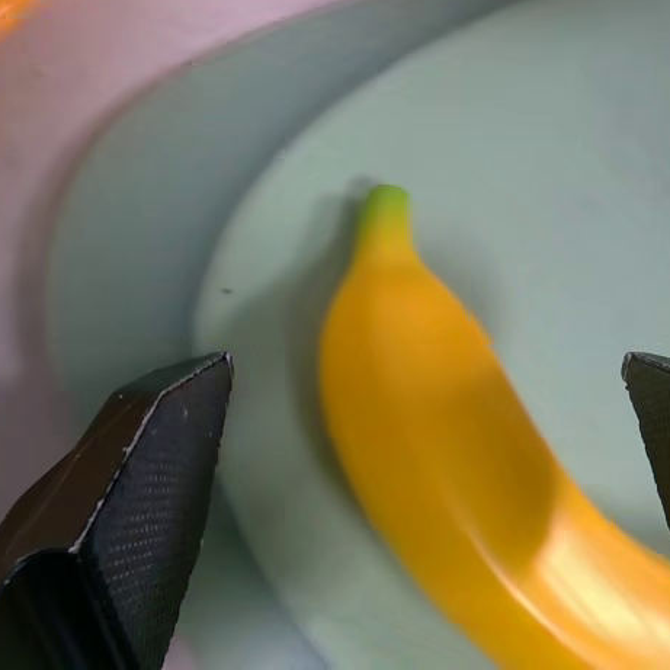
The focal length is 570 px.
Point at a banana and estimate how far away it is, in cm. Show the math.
Pixel: (454, 473)
Opposite edges: (391, 548), (541, 437)
Size in pixels = √((541 − 391)² + (548 − 437)²) = 187 px
True size ≈ 3.3 cm
Distance = focal length × true size ÷ size in pixels = 570 × 3.3 ÷ 187 = 10.1 cm
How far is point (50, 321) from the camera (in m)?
0.097
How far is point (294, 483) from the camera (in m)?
0.105
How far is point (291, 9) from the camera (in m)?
0.133
